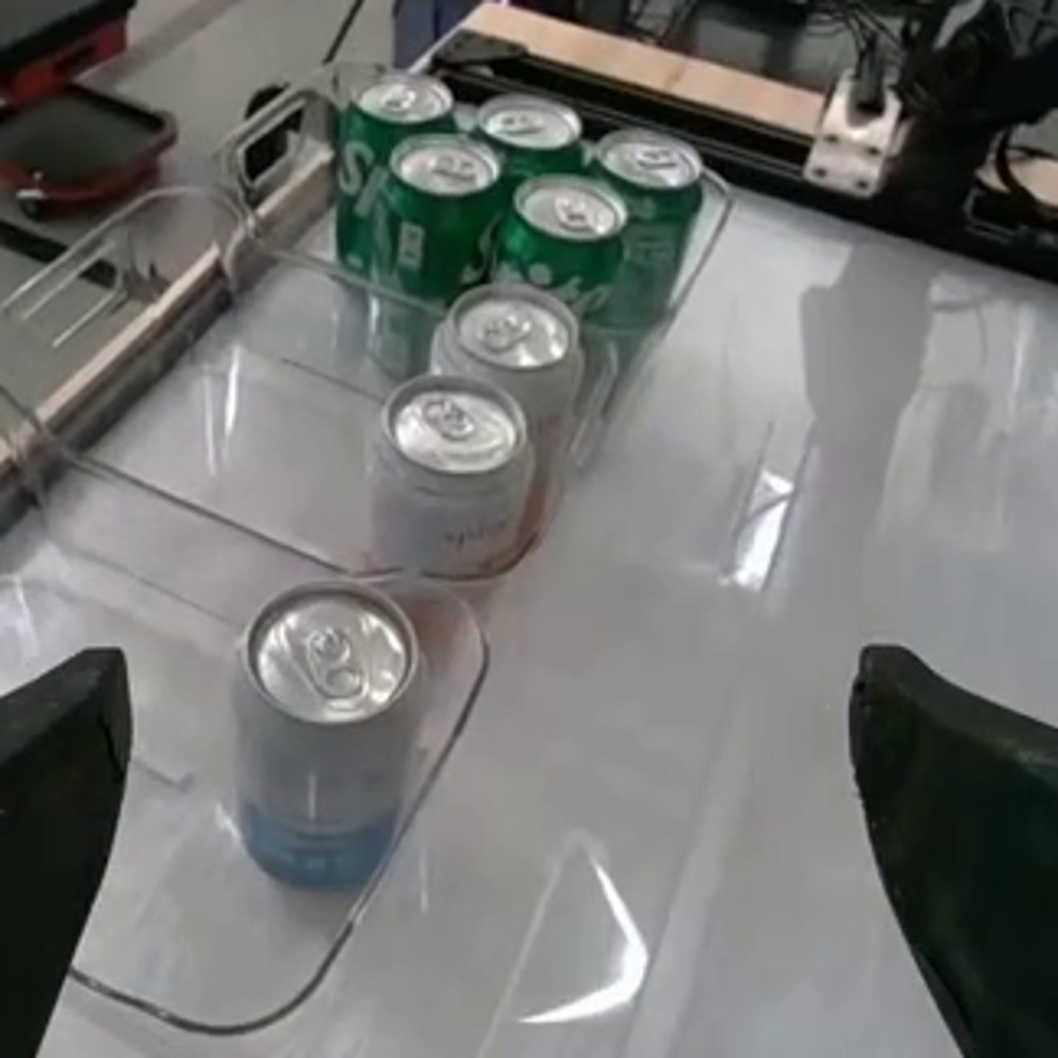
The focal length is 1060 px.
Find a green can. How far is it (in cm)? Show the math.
Position in the image: (400, 109)
Endpoints: (336, 222), (422, 76)
Size in pixels = √((422 - 336)² + (222 - 76)²) = 169 px
Real size ≈ 9.2 cm
Distance = focal length × real size / size in pixels = 1060 × 9.2 / 169 = 57.7 cm
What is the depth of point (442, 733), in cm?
46.7
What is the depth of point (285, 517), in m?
0.540
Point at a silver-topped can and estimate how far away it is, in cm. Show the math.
Position in the image: (334, 661)
Endpoints: (240, 734), (416, 734)
Size in pixels = 416 - 240 = 176 px
Real size ≈ 5.7 cm
Distance = focal length × real size / size in pixels = 1060 × 5.7 / 176 = 34.3 cm
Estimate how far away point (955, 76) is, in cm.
67.8
